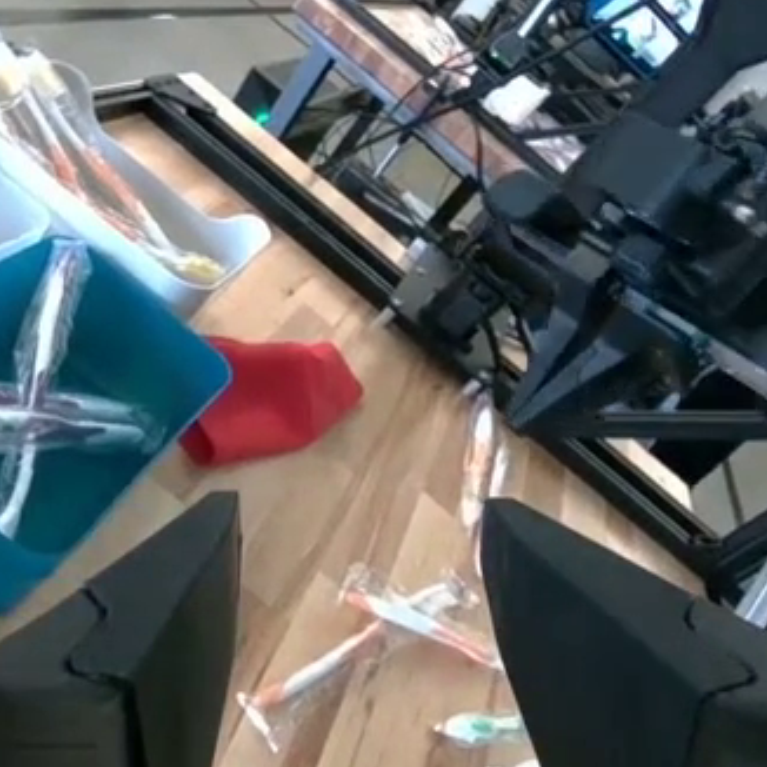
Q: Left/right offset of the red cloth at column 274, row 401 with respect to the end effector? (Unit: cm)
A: left 2.2cm
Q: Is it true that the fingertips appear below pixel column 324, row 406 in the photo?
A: yes
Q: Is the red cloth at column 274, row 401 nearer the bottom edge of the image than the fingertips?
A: no
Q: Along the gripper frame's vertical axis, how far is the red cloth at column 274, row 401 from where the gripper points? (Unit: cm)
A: down 11.7cm
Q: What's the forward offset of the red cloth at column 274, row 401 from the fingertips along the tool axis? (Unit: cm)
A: 38.9cm
